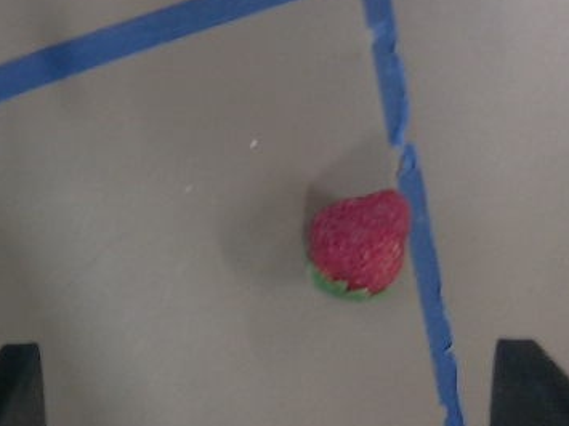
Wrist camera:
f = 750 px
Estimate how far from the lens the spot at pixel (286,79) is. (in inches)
about 9.2 inches
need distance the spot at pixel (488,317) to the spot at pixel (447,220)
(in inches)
about 1.8 inches
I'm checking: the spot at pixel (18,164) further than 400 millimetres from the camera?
no
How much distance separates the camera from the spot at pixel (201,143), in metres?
about 0.230 metres
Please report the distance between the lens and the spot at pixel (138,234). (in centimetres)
about 23.2 centimetres
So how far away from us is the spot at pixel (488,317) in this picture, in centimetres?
about 29.4 centimetres
